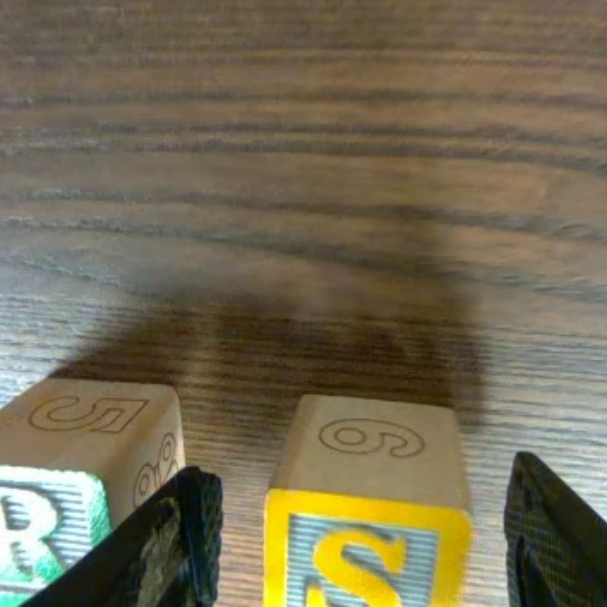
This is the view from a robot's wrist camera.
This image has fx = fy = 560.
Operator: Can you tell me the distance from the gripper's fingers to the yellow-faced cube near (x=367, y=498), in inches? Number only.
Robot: 0.6
